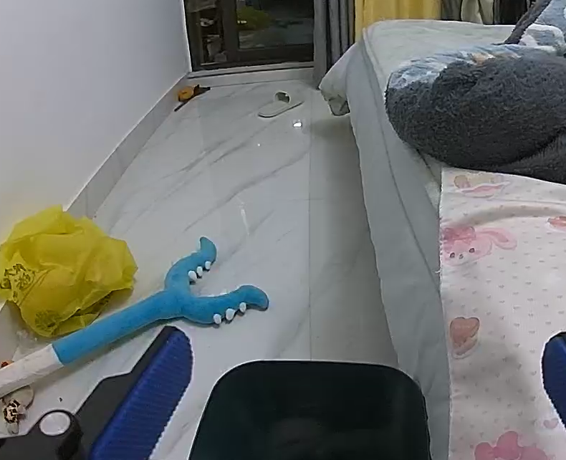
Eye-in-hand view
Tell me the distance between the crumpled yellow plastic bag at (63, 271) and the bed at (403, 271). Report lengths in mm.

Roughly 738 mm.

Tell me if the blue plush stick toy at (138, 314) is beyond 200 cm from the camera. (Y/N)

N

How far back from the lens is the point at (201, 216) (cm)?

That's 126.0 cm.

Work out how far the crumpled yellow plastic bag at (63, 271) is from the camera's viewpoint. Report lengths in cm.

Approximately 88.1 cm.

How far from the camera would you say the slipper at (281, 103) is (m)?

It's 1.951 m away.

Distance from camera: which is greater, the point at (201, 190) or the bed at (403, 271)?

The point at (201, 190) is the more distant one.

